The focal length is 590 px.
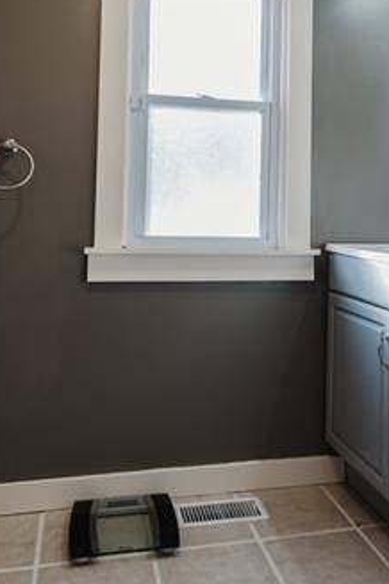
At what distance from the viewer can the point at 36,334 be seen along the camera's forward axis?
2200mm

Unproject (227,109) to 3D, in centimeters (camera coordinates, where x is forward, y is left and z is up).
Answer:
(225, -13, 73)

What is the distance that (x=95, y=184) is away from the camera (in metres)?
2.16

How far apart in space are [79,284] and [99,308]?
0.11 m

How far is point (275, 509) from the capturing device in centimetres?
227

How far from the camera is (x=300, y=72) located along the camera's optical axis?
222 centimetres

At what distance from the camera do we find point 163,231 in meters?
2.28

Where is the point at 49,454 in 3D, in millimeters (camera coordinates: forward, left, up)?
(2265, 505, -545)

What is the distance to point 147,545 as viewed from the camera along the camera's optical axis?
6.69 ft

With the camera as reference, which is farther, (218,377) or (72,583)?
(218,377)

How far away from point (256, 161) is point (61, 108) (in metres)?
0.77

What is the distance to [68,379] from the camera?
88.3 inches

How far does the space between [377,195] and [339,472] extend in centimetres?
111

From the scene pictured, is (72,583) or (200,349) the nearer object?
(72,583)

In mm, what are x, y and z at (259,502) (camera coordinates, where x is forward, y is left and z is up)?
(2318, -245, -739)

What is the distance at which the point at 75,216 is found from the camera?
217 centimetres

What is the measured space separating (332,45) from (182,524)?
6.10 feet

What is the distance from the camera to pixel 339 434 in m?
2.28

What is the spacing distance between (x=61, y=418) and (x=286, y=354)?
2.83 feet

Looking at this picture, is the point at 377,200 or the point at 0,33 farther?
the point at 377,200

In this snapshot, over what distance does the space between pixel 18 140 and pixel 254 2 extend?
3.54 ft
